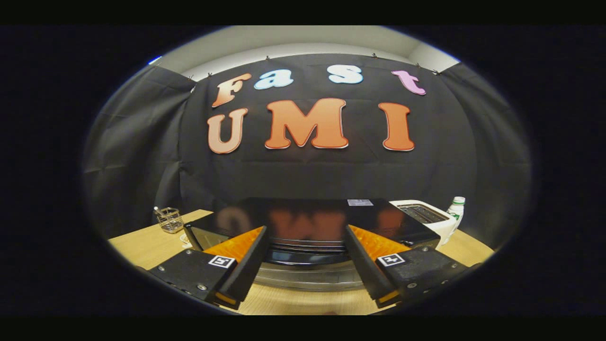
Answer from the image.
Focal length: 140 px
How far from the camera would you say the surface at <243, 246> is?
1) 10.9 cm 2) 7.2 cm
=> 1)
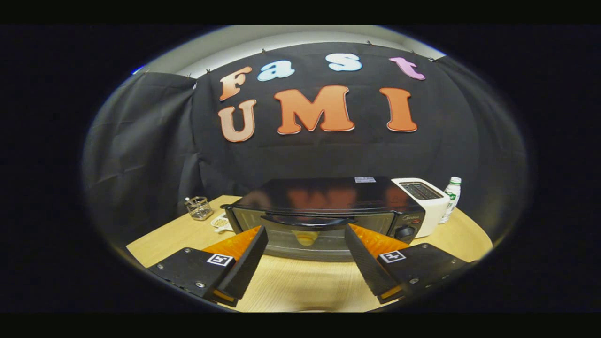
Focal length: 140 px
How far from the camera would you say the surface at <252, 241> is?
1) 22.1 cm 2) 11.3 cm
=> 2)
